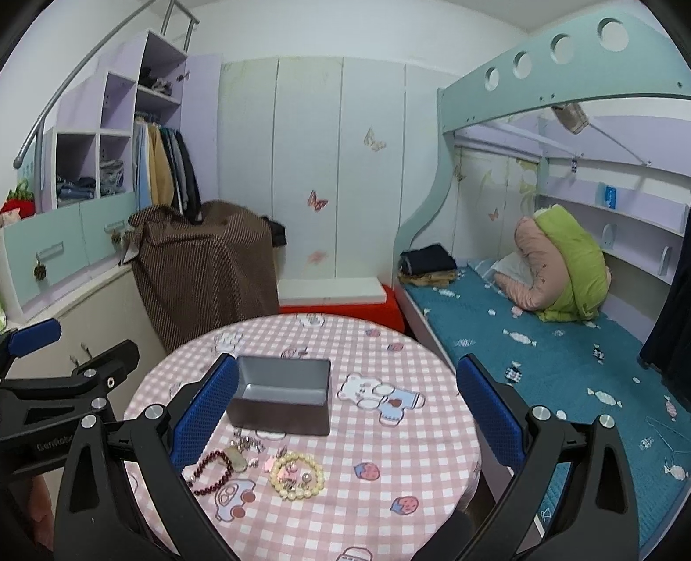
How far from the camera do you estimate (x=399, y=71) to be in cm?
130.0

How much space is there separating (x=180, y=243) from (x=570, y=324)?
183.0 centimetres

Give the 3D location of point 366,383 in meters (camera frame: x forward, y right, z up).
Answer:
(0.425, 0.035, -0.170)

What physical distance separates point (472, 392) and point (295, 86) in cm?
174.9

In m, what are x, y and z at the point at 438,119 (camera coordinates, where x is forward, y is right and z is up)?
(1.422, 0.584, 1.018)

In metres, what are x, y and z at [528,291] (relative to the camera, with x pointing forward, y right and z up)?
(1.186, 0.958, -0.059)

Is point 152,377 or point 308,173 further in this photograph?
point 308,173

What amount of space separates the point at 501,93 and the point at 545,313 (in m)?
1.067

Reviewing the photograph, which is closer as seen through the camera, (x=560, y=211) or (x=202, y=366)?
(x=202, y=366)

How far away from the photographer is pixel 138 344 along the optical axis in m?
0.860

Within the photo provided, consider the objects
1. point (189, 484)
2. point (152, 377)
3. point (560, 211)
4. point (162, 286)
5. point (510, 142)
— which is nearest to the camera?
point (189, 484)

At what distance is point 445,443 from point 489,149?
1815 mm

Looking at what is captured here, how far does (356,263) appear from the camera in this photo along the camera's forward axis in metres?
1.741

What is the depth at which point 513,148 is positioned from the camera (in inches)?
57.44

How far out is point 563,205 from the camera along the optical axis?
1.334 meters

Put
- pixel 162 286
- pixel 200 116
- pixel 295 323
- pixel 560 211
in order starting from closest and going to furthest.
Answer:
pixel 295 323 < pixel 162 286 < pixel 560 211 < pixel 200 116

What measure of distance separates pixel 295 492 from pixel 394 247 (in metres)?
1.587

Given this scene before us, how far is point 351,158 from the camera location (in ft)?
4.920

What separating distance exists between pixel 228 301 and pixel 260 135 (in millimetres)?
1061

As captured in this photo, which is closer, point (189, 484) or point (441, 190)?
point (189, 484)

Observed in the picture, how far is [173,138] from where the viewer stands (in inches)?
43.40

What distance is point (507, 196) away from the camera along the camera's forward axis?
5.293 ft

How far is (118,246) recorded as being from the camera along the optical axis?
2.677 ft
